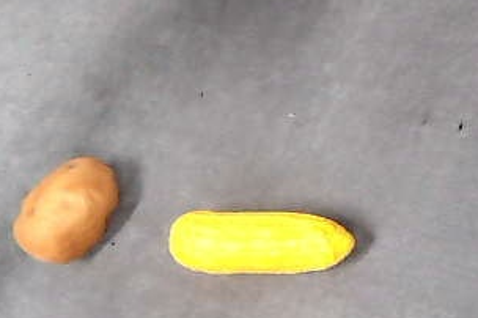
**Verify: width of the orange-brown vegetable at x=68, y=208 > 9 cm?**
No

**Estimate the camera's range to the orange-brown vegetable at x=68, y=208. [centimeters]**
54.0 cm

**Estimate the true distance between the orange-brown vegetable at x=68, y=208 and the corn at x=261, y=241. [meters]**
0.168 m

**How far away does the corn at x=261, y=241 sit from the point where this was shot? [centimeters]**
45.8 cm

